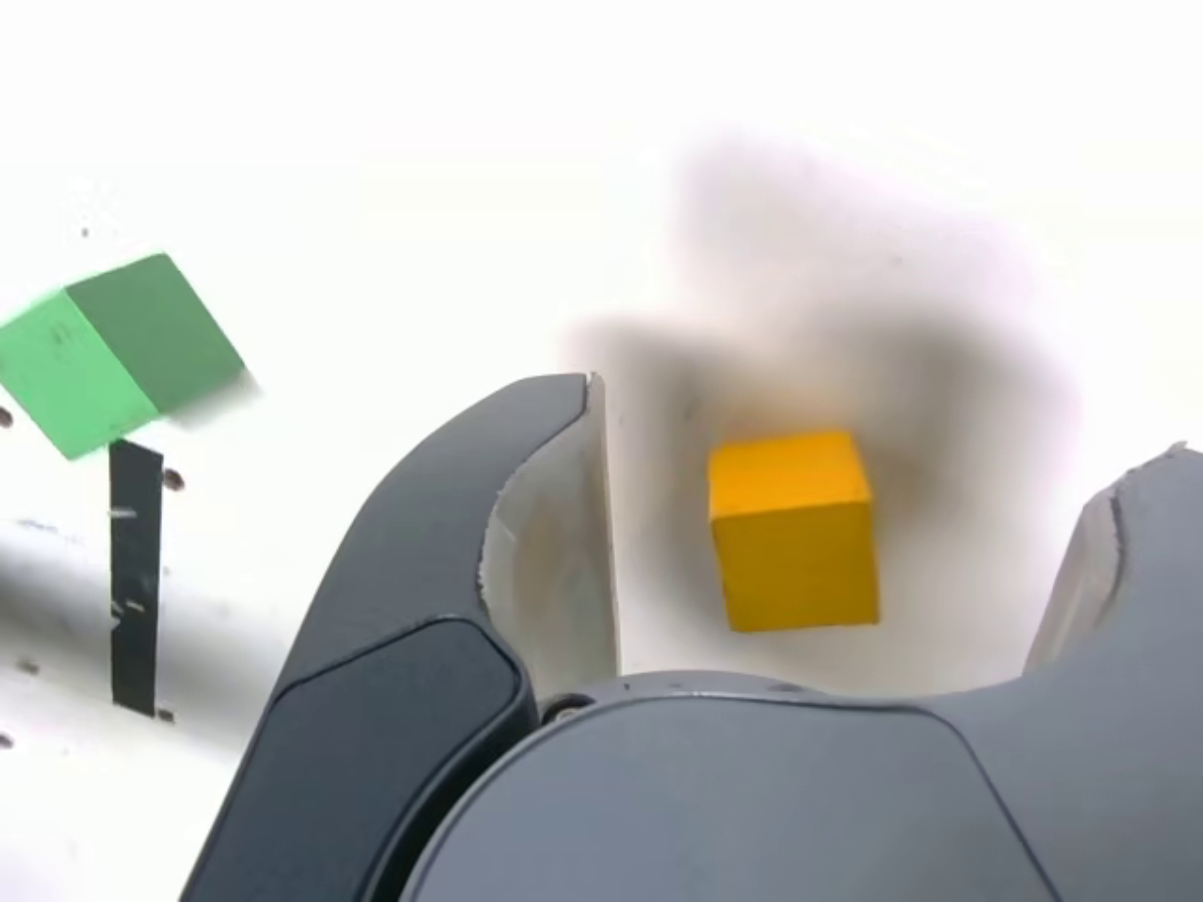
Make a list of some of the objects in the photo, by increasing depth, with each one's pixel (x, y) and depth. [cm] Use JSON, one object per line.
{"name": "yellow cube", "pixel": [792, 521], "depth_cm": 17.8}
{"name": "green cube", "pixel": [98, 359], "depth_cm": 19.3}
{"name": "black tape strip", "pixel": [134, 470], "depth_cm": 26.3}

